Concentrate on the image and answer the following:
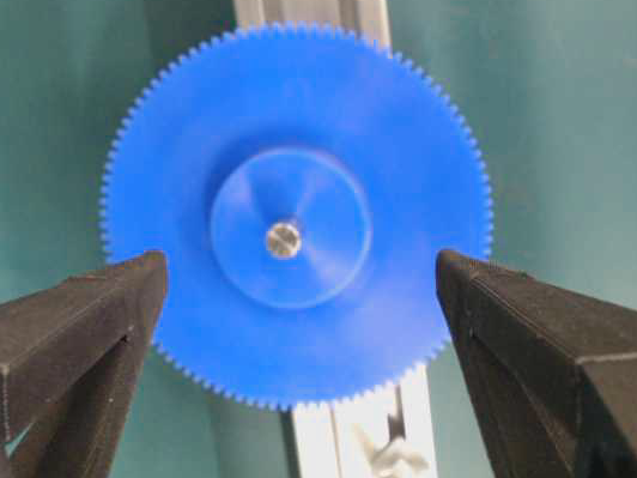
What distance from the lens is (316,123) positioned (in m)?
0.29

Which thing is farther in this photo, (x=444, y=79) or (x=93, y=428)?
(x=444, y=79)

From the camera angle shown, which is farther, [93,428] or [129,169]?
[129,169]

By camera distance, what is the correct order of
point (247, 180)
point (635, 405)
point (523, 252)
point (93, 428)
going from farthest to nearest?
point (523, 252)
point (247, 180)
point (93, 428)
point (635, 405)

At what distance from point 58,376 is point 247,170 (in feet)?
0.59

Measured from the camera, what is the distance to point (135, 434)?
14.59 inches

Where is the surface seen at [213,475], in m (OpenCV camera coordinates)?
(-0.051, 0.114, 0.370)

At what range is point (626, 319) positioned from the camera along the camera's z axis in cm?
10.9

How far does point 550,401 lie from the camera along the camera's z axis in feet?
0.33

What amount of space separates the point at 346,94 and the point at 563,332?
7.59 inches

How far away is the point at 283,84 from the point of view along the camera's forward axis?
28.6 cm

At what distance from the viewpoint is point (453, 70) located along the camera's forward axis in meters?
0.33

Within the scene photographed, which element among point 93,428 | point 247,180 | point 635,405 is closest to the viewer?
point 635,405

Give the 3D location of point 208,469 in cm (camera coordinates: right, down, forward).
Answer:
(-5.3, 11.1, 37.0)

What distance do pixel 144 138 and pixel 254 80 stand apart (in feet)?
0.16

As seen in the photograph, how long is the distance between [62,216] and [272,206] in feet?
0.40

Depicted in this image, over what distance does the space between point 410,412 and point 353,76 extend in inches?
5.91

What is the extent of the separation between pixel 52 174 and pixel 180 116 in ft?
0.30

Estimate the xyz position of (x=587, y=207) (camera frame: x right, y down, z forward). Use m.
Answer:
(0.119, -0.014, 0.337)

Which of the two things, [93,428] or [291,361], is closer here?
[93,428]

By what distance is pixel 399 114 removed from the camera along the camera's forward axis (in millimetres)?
285

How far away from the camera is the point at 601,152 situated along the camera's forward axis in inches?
13.08

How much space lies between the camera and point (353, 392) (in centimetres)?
30.8
